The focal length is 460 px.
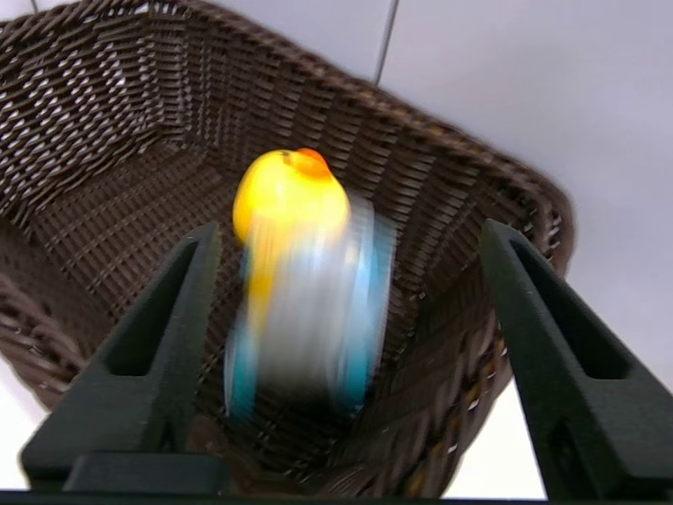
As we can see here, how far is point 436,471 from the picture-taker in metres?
0.12

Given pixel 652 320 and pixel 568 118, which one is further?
pixel 652 320

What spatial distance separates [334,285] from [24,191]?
20.8 cm

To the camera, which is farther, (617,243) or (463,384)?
(617,243)

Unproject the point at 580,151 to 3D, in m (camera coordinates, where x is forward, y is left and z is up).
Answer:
(0.198, -0.102, 0.043)

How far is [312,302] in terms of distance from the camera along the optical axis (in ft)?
0.67

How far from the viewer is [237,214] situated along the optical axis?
9.69 inches

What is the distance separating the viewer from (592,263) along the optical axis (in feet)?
0.73

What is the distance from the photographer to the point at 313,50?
257 millimetres

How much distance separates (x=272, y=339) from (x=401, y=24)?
159 mm

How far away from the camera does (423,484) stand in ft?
0.39

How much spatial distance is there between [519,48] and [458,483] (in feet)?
0.64

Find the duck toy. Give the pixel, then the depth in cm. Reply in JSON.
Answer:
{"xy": [306, 280], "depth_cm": 20.7}

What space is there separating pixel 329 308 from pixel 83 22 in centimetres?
22.8

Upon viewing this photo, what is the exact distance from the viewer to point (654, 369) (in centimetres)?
23.2

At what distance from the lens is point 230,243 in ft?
0.94

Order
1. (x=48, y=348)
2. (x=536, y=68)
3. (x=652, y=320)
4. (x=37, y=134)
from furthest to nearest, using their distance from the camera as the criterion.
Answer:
(x=37, y=134) → (x=652, y=320) → (x=536, y=68) → (x=48, y=348)

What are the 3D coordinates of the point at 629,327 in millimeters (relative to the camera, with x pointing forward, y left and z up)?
(228, -142, -37)
